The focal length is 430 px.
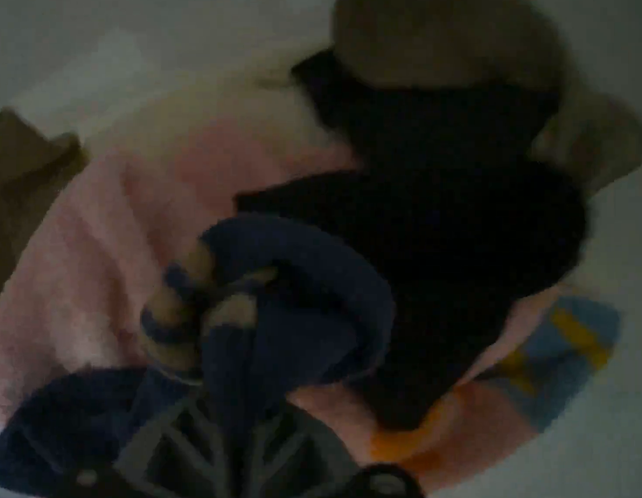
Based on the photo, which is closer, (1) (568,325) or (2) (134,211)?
(2) (134,211)

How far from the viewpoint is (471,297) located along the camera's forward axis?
0.606 ft

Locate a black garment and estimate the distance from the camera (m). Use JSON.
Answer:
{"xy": [449, 257], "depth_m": 0.183}

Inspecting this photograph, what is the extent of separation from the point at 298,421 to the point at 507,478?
28.0 centimetres

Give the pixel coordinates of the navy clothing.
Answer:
(274, 306)

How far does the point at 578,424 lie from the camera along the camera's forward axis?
0.320m

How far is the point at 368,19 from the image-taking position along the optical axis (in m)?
0.212

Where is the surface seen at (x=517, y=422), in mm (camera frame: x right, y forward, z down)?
(101, 213, 86)

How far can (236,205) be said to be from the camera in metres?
0.175

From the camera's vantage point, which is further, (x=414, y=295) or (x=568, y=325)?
(x=568, y=325)

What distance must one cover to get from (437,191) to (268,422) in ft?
0.392

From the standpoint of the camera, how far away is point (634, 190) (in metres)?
0.354

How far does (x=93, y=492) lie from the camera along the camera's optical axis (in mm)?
65

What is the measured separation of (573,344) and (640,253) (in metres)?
0.173

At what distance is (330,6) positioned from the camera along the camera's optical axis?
29.9cm

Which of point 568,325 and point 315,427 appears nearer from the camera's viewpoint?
point 315,427

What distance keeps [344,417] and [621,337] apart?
0.282m

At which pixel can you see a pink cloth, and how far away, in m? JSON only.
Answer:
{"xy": [79, 295], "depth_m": 0.147}

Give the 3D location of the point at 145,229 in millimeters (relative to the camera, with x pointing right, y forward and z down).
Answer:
(-68, 159, -8)

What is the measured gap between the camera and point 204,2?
11.01 inches
